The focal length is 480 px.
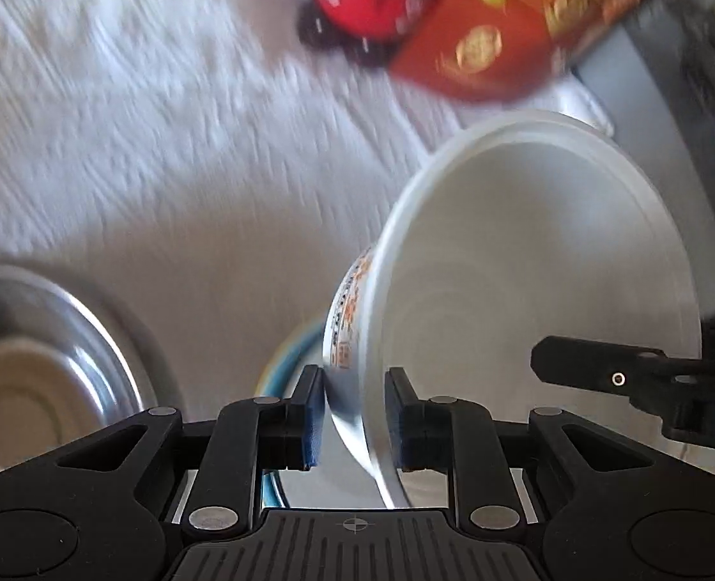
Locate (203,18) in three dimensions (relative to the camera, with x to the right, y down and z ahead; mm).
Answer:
(-116, -203, 305)

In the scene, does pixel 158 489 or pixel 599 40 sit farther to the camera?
pixel 599 40

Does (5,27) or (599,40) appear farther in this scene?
(599,40)

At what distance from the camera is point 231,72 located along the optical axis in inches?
12.72

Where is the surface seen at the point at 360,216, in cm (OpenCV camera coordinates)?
(0.2, -5.3, 34.4)

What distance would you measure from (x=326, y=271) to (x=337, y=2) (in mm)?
202

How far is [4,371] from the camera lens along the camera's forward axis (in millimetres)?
213

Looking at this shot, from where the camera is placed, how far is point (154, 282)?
0.274 metres

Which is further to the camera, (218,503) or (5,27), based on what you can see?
(5,27)

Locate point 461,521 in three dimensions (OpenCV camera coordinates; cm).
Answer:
(1.5, 3.4, 6.3)

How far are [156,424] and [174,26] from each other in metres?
0.319

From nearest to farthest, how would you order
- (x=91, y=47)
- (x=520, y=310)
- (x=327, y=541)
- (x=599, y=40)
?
(x=327, y=541), (x=520, y=310), (x=91, y=47), (x=599, y=40)

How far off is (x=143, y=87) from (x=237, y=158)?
0.290ft

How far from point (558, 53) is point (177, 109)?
32.1 cm

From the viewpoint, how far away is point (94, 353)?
0.768 ft

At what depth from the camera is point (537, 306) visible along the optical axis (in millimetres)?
176

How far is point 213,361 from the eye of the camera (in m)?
0.277

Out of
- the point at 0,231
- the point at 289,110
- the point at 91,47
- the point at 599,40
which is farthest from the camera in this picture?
the point at 599,40

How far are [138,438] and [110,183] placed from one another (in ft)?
0.804

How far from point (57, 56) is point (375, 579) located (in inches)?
13.91

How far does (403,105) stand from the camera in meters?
0.390

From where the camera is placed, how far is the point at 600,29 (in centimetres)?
37.2

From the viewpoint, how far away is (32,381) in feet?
0.724
